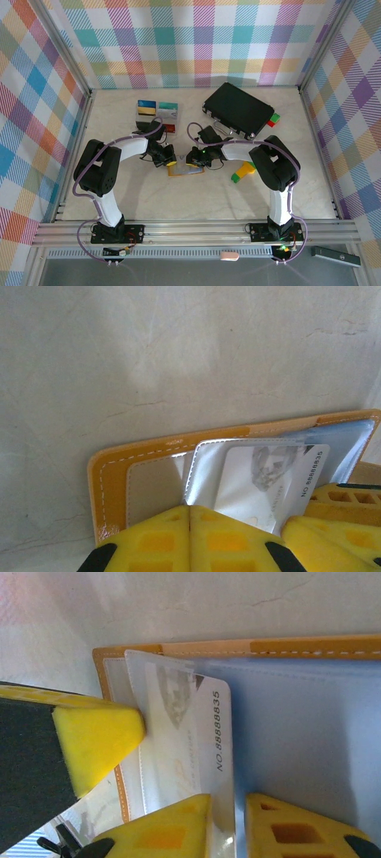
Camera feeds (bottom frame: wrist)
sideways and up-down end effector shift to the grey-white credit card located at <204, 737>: 0.7 centimeters left, then 2.3 centimeters up
